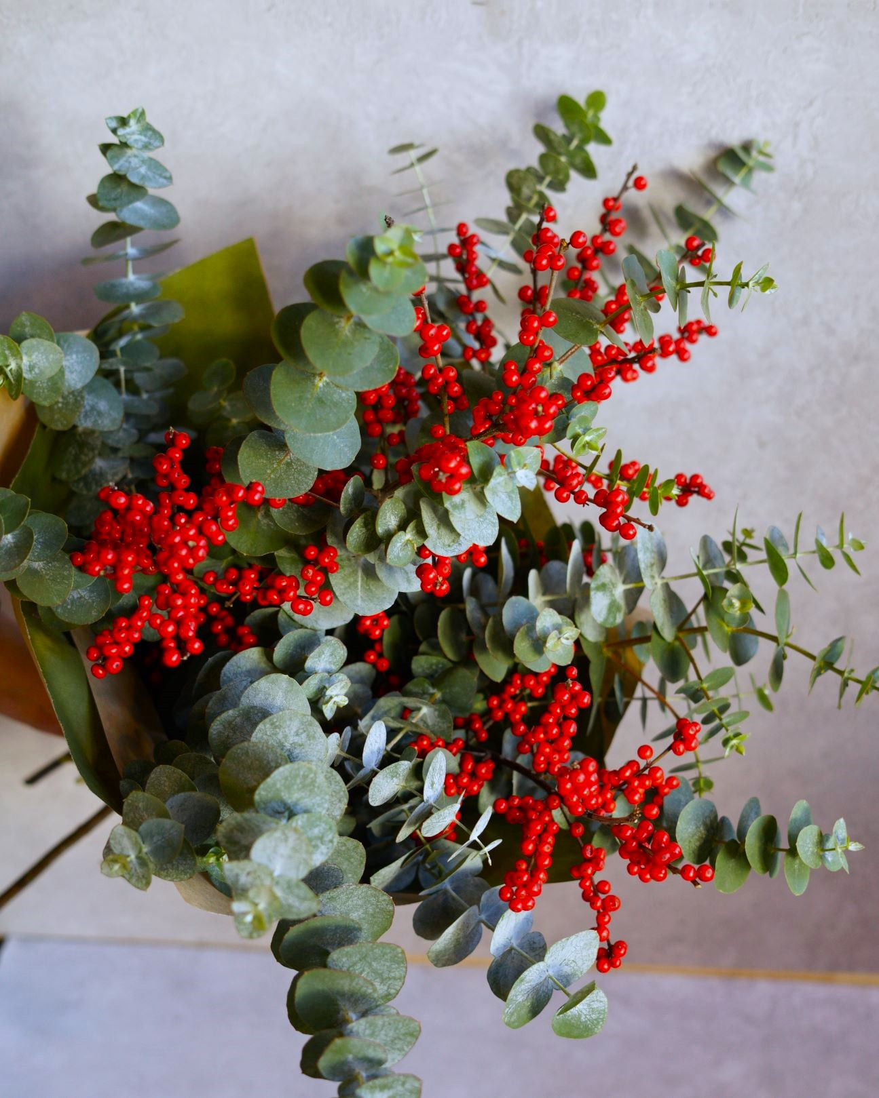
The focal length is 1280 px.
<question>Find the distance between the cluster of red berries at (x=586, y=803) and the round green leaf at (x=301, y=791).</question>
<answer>16.8 centimeters</answer>
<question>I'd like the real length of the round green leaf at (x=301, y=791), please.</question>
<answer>4.1 centimeters</answer>
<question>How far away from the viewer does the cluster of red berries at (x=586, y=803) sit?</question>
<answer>67.4 centimeters</answer>
